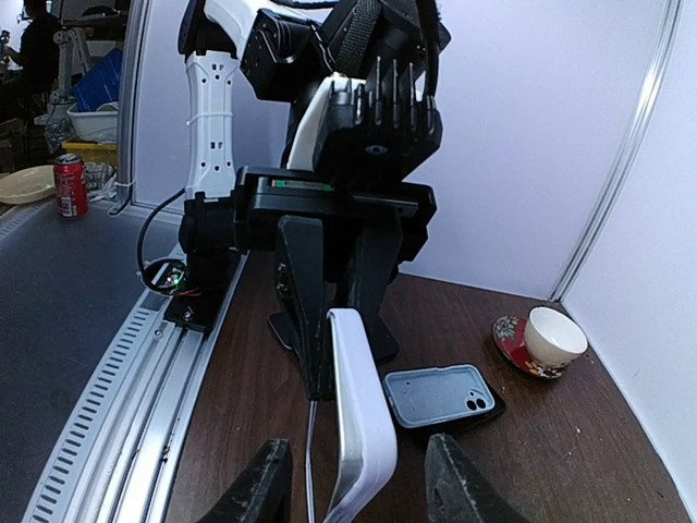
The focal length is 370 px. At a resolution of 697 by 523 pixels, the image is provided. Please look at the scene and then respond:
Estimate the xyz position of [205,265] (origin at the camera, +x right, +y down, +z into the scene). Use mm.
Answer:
(-204, 9, 481)

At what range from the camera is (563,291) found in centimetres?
81.5

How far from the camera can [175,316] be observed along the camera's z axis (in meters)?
0.444

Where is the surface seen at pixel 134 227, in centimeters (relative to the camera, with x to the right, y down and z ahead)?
(-40.6, -5.9, 60.0)

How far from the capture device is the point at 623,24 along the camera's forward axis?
20.09 inches

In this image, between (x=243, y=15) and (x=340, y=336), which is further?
(x=243, y=15)

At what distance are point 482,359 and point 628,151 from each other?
0.577 meters

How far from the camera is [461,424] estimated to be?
1.359 ft

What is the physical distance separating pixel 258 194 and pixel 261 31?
0.152 meters

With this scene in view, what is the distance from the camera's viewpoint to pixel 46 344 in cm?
33.5

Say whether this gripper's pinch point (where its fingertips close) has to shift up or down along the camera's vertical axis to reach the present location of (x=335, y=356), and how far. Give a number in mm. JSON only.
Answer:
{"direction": "up", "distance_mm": 21}

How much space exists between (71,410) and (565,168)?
907mm

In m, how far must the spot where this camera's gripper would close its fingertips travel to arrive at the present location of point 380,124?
0.094

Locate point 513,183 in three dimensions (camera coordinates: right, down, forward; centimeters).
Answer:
(32.0, -15.1, 68.5)

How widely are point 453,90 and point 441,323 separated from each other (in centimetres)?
40.3

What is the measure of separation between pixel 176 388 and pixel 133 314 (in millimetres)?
138

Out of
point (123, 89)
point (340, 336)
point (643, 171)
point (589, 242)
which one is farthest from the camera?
point (589, 242)

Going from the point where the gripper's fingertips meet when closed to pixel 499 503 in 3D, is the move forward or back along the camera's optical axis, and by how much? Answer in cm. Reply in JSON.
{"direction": "back", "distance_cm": 3.4}

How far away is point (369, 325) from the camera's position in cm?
15.5

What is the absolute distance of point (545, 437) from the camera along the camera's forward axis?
424 mm

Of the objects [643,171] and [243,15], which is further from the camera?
[643,171]

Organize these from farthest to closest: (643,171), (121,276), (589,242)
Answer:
(589,242), (643,171), (121,276)

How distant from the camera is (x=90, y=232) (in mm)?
546

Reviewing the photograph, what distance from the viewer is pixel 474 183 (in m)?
0.678

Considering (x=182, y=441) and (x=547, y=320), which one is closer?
(x=182, y=441)

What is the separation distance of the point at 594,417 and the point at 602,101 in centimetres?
61.2

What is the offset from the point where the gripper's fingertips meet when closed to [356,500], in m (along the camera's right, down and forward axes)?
(-0.001, 0.021, 0.007)
